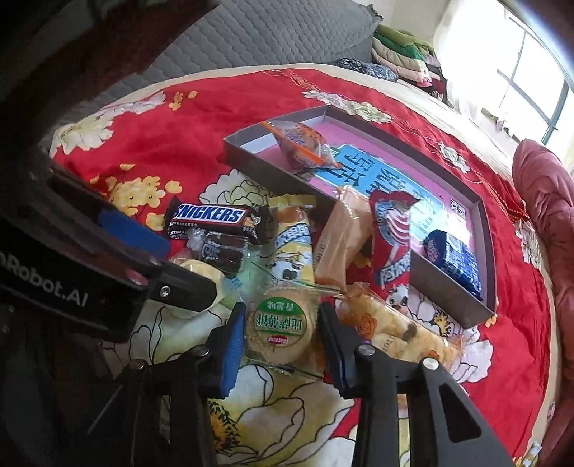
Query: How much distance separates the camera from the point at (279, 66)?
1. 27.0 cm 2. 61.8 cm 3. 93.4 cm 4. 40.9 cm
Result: 2
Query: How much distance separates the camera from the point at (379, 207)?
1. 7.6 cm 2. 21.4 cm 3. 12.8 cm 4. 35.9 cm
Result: 3
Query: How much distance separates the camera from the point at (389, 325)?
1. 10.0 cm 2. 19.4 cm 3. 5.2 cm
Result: 1
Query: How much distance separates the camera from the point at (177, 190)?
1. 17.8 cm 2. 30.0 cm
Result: 1
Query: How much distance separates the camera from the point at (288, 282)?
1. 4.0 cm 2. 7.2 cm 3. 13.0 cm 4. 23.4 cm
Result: 3
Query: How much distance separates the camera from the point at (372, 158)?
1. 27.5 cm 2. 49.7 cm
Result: 1
